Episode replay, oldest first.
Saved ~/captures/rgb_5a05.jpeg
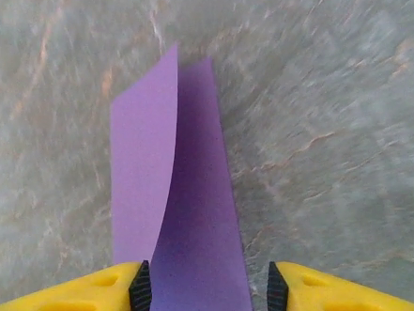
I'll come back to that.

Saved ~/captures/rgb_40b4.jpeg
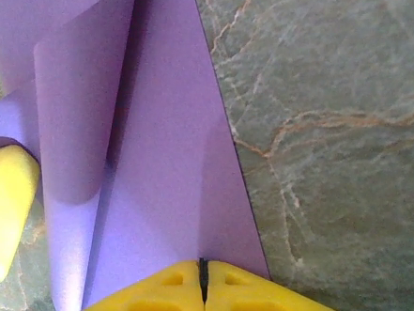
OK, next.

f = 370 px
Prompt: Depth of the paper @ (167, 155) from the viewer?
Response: 9.0 cm

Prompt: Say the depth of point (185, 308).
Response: 7.0 cm

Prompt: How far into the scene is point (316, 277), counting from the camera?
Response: 7.5 cm

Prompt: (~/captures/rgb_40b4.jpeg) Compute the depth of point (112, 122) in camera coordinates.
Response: 9.9 cm

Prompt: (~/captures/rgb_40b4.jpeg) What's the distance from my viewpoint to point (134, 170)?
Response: 9.9 cm

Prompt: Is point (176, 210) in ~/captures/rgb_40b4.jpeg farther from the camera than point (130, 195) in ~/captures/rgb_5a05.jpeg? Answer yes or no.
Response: No

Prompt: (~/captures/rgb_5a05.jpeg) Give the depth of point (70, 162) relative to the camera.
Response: 29.7 cm

